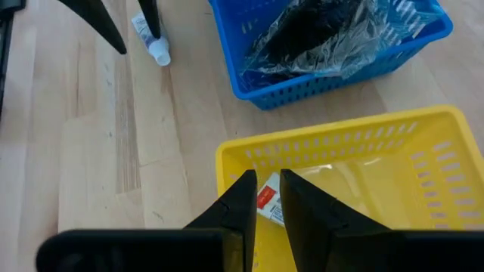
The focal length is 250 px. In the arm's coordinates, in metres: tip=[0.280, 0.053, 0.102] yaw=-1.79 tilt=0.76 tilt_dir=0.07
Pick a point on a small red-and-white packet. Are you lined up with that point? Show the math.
Small red-and-white packet: at (269, 203)
Spot straight below the gripper: (288, 201)
Gap right in the image ≈ -0.013 m
Gap up in the image ≈ -0.003 m
Image right, in the arm's axes = (cos(yaw), sin(yaw)) = (cos(-1.79), sin(-1.79)) = (-0.217, -0.976)
Image up, in the arm's axes = (-sin(yaw), cos(yaw)) = (0.976, -0.217)
Move = gap right · image right + gap up · image up = -0.013 · (-0.217, -0.976) + (-0.003) · (0.976, -0.217) = (0.000, 0.013) m
New position = tip + move = (0.280, 0.053) + (0.000, 0.013) = (0.280, 0.066) m
Length of the move = √(0.000² + 0.013²) = 0.013 m
Lined up (within 0.02 m)? 0.013 < 0.02, so yes
